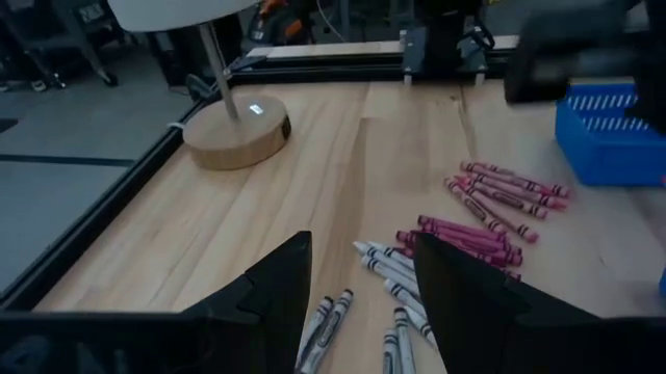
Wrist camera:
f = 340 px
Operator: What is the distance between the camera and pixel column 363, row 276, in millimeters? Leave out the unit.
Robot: 282
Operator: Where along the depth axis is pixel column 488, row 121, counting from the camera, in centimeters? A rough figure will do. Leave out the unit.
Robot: 43
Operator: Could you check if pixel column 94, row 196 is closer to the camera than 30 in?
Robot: no
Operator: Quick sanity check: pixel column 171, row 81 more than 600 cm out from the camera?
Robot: no
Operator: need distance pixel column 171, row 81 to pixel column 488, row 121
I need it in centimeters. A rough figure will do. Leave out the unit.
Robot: 303
